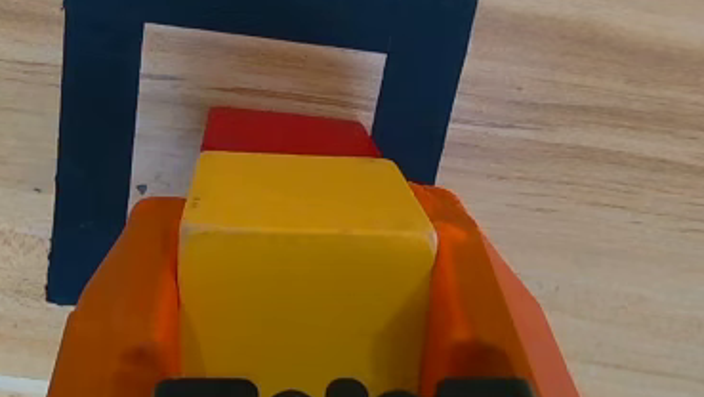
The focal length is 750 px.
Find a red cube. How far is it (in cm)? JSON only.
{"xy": [289, 132], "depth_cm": 18.1}
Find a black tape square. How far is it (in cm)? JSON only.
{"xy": [96, 121], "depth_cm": 19.7}
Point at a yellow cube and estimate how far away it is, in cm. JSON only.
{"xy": [304, 262], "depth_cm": 11.2}
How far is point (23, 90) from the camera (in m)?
0.194
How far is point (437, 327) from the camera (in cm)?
11.1
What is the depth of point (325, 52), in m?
0.191
